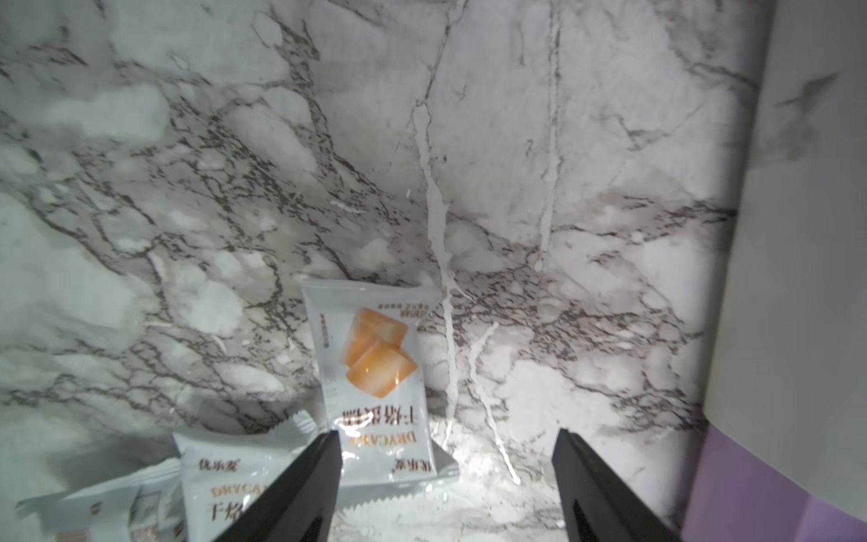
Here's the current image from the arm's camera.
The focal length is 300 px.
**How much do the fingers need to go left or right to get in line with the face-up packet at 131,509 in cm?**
left 12.0

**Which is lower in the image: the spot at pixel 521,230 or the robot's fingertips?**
the robot's fingertips

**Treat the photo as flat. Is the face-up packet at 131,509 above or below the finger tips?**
below

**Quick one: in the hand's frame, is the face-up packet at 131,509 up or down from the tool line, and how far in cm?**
down 3.9

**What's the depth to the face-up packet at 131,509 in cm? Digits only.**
11.6

